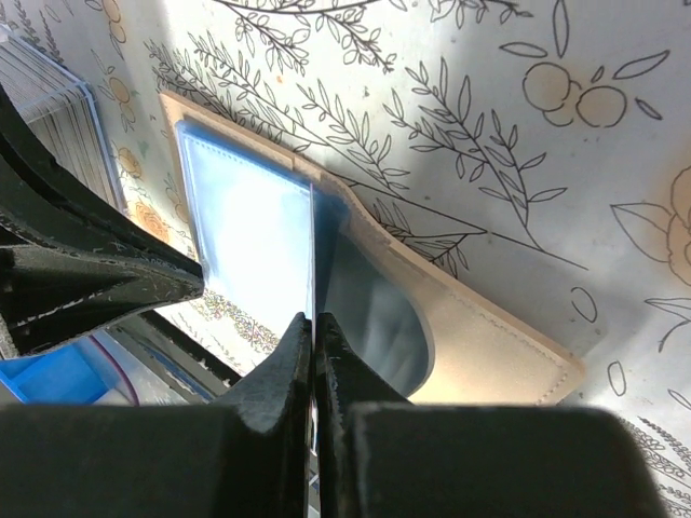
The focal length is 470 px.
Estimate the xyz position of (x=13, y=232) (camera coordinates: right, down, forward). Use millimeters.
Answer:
(-98, -8, 131)

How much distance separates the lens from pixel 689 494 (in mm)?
134

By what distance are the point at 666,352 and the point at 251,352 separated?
21.4 cm

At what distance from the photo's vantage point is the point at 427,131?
0.115 meters

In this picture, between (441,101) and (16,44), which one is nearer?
(441,101)

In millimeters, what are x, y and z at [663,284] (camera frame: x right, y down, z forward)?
(68, 5, 103)

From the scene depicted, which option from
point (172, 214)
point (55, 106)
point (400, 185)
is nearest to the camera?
point (400, 185)

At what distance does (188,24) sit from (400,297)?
10.7cm

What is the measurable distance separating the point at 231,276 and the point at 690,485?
172mm

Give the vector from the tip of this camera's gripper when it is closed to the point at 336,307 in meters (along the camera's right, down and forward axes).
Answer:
(0.006, -0.003, 0.018)

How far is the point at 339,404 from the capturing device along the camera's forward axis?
0.258ft

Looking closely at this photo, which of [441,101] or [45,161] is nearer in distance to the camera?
[441,101]

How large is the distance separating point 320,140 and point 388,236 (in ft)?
0.114

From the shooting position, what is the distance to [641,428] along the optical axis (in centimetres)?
13.0

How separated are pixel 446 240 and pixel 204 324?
212 mm

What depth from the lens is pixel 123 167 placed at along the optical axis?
0.234 m

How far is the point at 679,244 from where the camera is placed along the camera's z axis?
96 mm

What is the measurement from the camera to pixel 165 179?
8.41 inches

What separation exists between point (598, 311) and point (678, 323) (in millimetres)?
16

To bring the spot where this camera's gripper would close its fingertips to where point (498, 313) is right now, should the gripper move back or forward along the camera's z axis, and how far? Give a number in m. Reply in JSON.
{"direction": "back", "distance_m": 0.019}

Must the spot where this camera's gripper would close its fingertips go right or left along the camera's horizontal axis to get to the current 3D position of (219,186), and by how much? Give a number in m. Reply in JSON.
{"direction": "left", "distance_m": 0.037}

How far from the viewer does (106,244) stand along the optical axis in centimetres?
16.7

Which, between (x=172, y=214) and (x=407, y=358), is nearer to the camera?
(x=407, y=358)

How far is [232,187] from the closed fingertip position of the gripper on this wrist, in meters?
0.059

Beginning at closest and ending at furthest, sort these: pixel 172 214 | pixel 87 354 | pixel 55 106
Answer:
pixel 55 106
pixel 172 214
pixel 87 354

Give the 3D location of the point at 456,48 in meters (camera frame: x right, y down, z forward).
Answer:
(0.023, -0.044, 0.099)

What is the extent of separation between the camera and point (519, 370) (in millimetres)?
136
